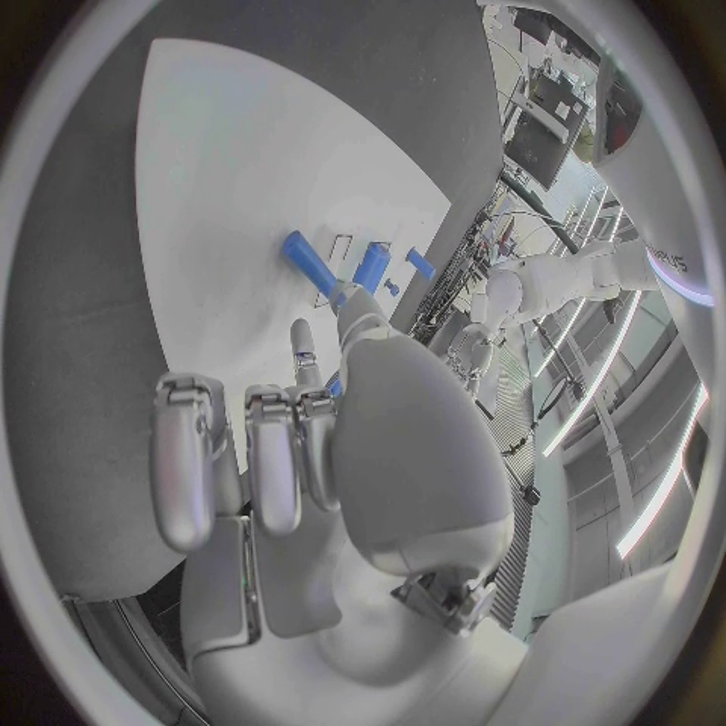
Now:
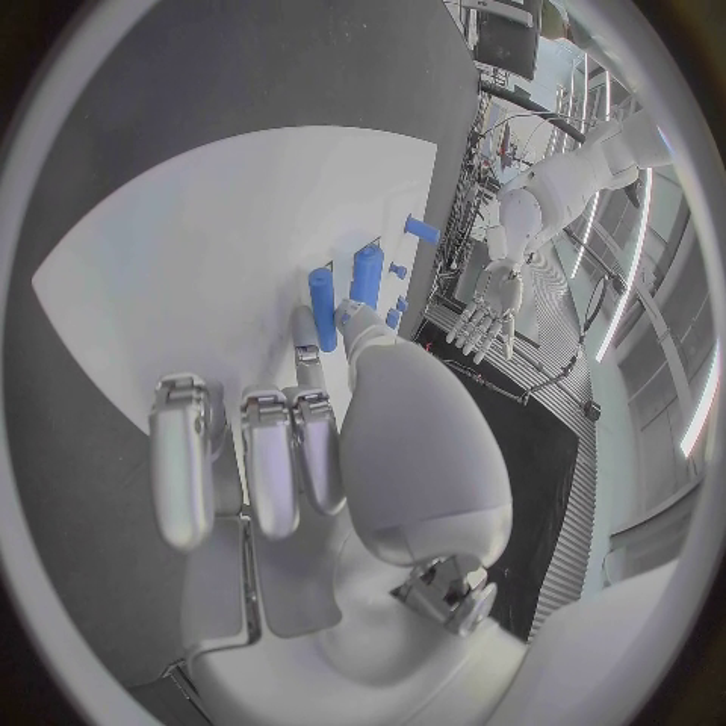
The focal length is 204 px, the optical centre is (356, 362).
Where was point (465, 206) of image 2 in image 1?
[456, 273]
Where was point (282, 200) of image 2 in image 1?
[337, 163]
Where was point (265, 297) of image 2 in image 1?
[294, 228]
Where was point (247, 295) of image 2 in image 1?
[284, 214]
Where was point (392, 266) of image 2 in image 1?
[388, 282]
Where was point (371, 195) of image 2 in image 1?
[392, 209]
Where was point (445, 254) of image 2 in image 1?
[428, 308]
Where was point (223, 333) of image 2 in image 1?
[253, 230]
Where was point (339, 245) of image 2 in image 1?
[358, 231]
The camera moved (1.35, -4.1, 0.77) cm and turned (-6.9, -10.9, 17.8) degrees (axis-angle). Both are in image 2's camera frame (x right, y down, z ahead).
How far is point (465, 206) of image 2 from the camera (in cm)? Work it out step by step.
Match in image 1: (456, 273)
Lens distortion: too large to triangulate
Depth by eye: about 59.9 cm
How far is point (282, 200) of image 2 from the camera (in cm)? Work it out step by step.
Match in image 1: (337, 163)
Lens distortion: too large to triangulate
Depth by eye: about 9.1 cm
